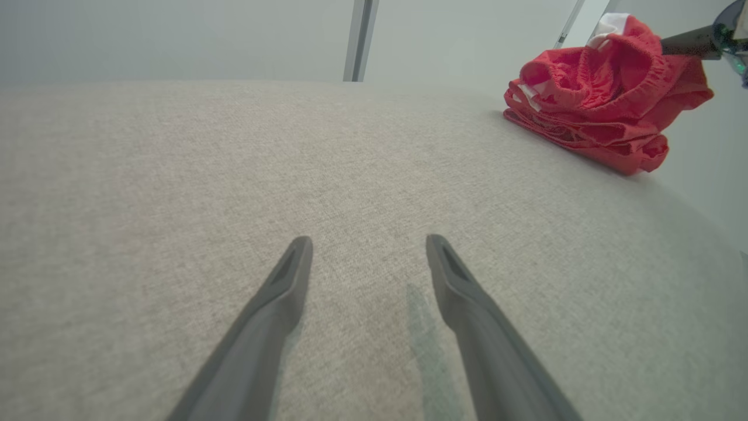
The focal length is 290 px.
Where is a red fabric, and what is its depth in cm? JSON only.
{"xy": [619, 88], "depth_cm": 29.2}
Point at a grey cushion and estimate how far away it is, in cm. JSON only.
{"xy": [170, 177], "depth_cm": 13.6}
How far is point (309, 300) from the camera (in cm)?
10.4
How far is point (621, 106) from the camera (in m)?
0.281
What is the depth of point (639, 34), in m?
0.283
